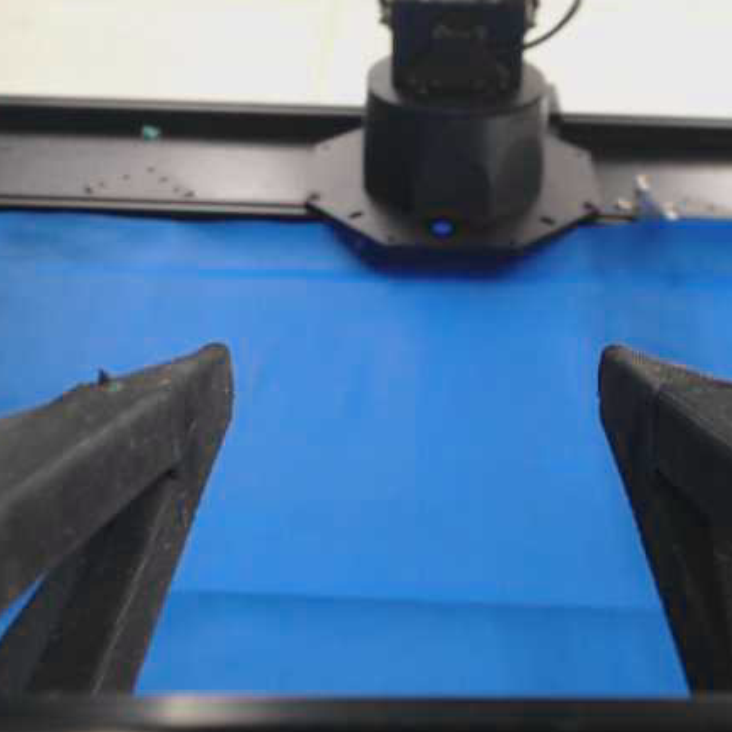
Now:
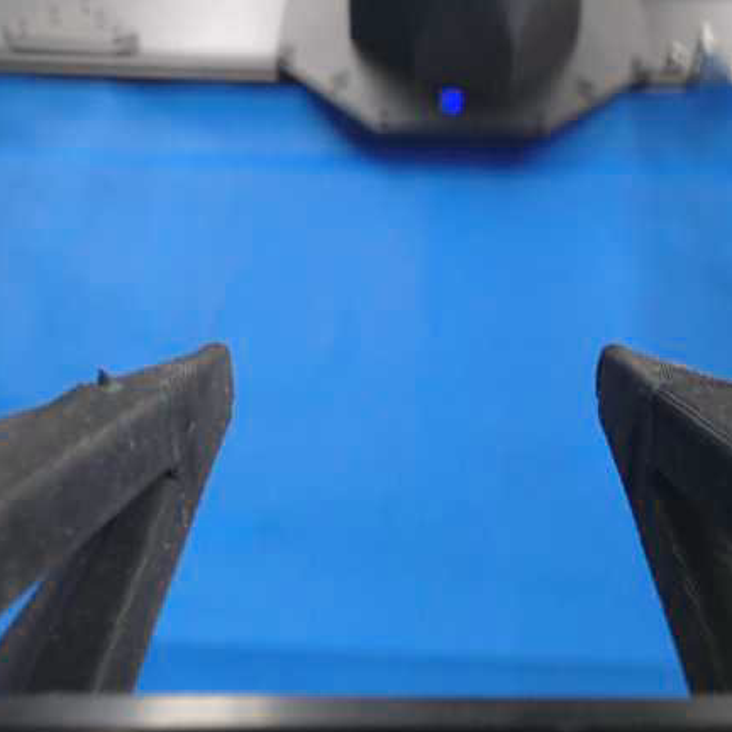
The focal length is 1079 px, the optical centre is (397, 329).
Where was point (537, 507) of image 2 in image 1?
[512, 504]
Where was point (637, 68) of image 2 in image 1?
[590, 208]
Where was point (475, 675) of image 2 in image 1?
[463, 613]
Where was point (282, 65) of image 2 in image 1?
[309, 202]
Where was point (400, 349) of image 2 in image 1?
[403, 400]
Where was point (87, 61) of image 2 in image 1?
[154, 204]
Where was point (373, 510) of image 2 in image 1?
[383, 505]
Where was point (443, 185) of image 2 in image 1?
[436, 291]
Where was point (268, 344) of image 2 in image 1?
[299, 396]
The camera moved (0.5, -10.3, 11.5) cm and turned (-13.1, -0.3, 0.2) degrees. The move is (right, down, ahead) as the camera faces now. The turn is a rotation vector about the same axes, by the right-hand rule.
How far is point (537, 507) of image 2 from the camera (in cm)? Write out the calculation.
Same point in image 1: (512, 504)
Lens distortion: small
With the camera's turn undone = (512, 504) rotated by (13.1, 0.3, -0.2) degrees = (517, 255)
Parallax in y = 255 - 507 = -252 px
Pixels from centre = 255 - 329 = -74 px
Depth = (focal length · move down - pixels from centre · move ahead) / parallax = (1079 · (-10.3) - (-74) · 11.5) / (-252) = (-11113.7 - (-851)) / (-252) = -10262.7 / (-252) = 40.7 cm
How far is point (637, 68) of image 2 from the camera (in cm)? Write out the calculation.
Same point in image 1: (590, 208)
Lens distortion: small
With the camera's turn undone = (590, 208) rotated by (13.1, 0.3, -0.2) degrees = (606, -54)
Parallax in y = -54 - 68 = -122 px
Pixels from centre = -54 - 329 = -383 px
Depth = (focal length · move down - pixels from centre · move ahead) / parallax = (1079 · (-10.3) - (-383) · 11.5) / (-122) = (-11113.7 - (-4404.5)) / (-122) = -6709.2 / (-122) = 55.0 cm
